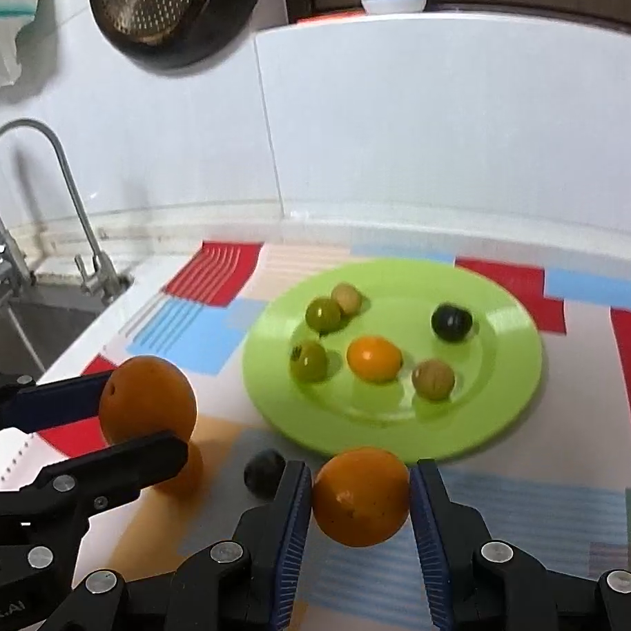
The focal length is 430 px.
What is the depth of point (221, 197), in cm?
43.7
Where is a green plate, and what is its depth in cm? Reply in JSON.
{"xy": [340, 413], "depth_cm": 27.0}
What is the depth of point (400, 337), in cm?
32.5
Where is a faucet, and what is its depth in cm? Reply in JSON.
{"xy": [102, 279], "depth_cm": 43.7}
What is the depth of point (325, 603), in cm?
18.7
